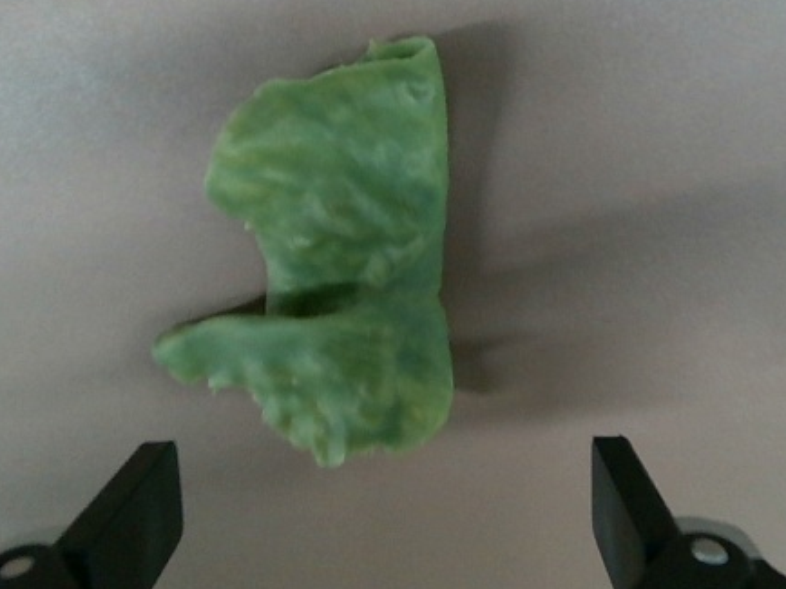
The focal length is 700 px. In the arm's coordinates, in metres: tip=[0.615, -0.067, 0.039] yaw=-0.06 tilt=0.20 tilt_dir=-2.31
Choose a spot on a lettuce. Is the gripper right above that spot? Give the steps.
Lettuce: at (330, 254)
Where the gripper would land: (406, 382)
Gap right in the image: about -0.022 m
Gap up in the image: about 0.033 m
Image right, in the arm's axes = (cos(yaw), sin(yaw)) = (cos(-0.06), sin(-0.06)) = (0.998, -0.060)
Image up, in the arm's axes = (-sin(yaw), cos(yaw)) = (0.060, 0.998)
Move = gap right * image right + gap up * image up = -0.022 * (0.998, -0.060) + 0.033 * (0.060, 0.998) = (-0.020, 0.034) m
Target = tip + move = (0.615, -0.067) + (-0.020, 0.034) = (0.595, -0.033) m
Length of the move = sqrt((-0.020)^2 + 0.034^2) = 0.039 m
Lined up (within 0.02 m)? 0.039 >= 0.02, so no
